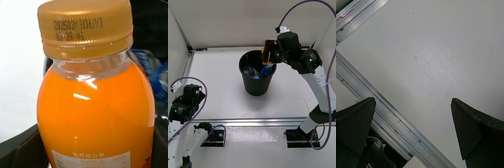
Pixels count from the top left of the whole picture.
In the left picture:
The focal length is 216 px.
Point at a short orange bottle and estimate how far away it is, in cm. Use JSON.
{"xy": [96, 122], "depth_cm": 9.5}
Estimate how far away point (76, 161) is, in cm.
10.4
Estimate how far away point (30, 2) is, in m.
0.684
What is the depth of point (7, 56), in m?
0.685
